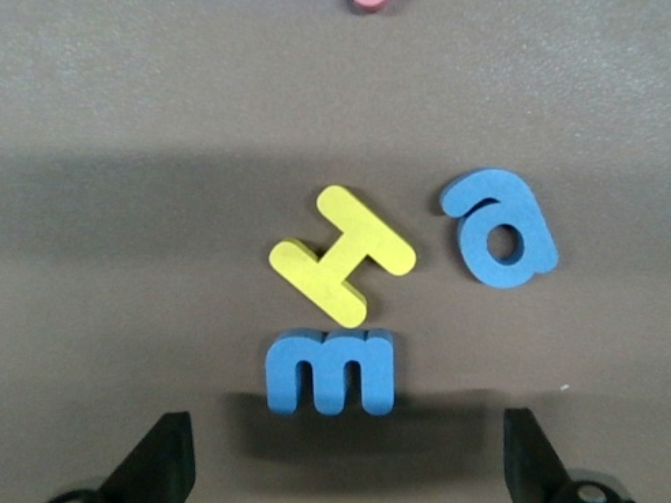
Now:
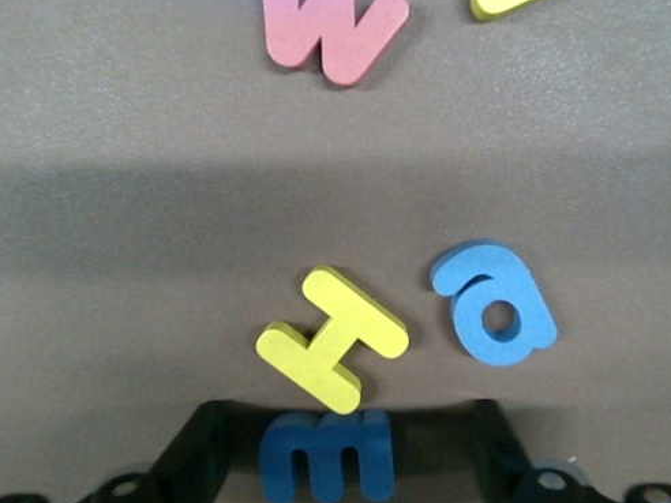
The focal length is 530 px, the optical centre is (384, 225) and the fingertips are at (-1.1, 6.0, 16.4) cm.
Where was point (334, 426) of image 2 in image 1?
[339, 341]
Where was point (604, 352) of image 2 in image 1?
[602, 283]
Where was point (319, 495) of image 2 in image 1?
[321, 407]
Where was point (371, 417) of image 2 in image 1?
[375, 335]
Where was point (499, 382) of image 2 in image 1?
[500, 307]
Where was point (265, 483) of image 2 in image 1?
[270, 392]
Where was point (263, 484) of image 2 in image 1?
[268, 394]
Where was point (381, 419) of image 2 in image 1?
[384, 336]
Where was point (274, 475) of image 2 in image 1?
[279, 384]
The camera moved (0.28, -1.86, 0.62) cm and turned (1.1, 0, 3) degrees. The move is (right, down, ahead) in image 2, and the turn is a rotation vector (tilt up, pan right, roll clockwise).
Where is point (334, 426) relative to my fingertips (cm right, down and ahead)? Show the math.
Match in image 1: (339, 341)
Lens distortion: small
Corrected for the turn = (339, 341) rotated by (-1.1, 0, -3) degrees = (345, 354)
Disparity in y = 354 - 426 = -72 px
Pixels from centre = 354 - 225 = 129 px
Depth = (focal length · move down - pixels from centre · move ahead) / disparity = (530 · (-1.86) - 129 · 0.62) / (-72) = (-985.8 - 79.98) / (-72) = -1065.78 / (-72) = 14.8 cm
Right of the camera = (x - centre x) · depth / focal length = (334 - 384) · 14.8 / 530 = -1.4 cm
Down from the camera = (y - centre y) · depth / focal length = (426 - 225) · 14.8 / 530 = 5.6 cm
Offset = (right, down, depth) - fingertips = (-1.4, 5.6, 14.8) - (-1.1, 6.0, 16.4) = (-0.3, -0.4, -1.6) cm
Is that point where the fingertips would close? yes
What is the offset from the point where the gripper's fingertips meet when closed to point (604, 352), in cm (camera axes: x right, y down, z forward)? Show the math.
Match in image 1: (602, 283)
Lens distortion: small
Corrected for the turn = (602, 283) rotated by (-1.1, 0, -3) degrees = (605, 282)
Disparity in y = 282 - 352 = -70 px
Pixels from centre = 282 - 225 = 57 px
Depth = (focal length · move down - pixels from centre · move ahead) / disparity = (530 · (-1.86) - 57 · 0.62) / (-70) = (-985.8 - 35.34) / (-70) = -1021.14 / (-70) = 14.6 cm
Right of the camera = (x - centre x) · depth / focal length = (604 - 384) · 14.6 / 530 = 6.1 cm
Down from the camera = (y - centre y) · depth / focal length = (352 - 225) · 14.6 / 530 = 3.5 cm
Offset = (right, down, depth) - fingertips = (6.1, 3.5, 14.6) - (-1.1, 6.0, 16.4) = (7.2, -2.5, -1.8) cm
Is that point where the fingertips would close? no
